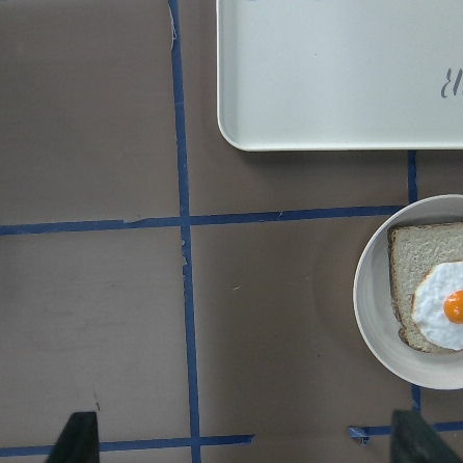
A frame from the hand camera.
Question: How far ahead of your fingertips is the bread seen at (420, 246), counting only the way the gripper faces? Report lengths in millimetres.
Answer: 334 mm.

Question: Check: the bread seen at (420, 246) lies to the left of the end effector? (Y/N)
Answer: N

